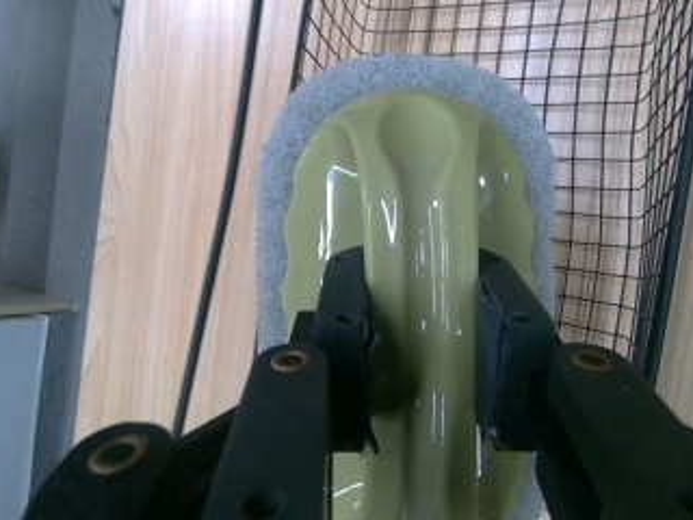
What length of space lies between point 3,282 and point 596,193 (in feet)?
5.796

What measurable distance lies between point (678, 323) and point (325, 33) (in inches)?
9.43

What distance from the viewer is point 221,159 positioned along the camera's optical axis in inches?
12.55

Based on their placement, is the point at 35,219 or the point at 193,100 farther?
the point at 35,219

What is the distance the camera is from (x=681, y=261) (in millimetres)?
198

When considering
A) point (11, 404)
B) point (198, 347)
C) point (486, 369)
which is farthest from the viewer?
point (11, 404)

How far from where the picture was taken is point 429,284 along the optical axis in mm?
88

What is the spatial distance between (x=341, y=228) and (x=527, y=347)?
5.2 cm

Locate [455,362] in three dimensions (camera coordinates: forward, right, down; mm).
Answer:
(86, 20, 19)

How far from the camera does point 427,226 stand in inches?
3.52

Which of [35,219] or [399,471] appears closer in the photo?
[399,471]

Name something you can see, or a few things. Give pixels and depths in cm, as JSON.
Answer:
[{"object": "light scrubber", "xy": [416, 185], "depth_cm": 9.2}]

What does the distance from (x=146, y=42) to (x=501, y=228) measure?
34.5cm

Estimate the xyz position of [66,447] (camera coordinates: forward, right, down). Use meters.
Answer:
(1.347, -0.788, 0.528)

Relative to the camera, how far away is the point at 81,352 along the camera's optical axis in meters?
1.354

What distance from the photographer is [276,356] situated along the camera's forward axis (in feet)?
0.240

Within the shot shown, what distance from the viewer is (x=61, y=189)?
1.389 meters

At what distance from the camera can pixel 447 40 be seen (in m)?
0.245
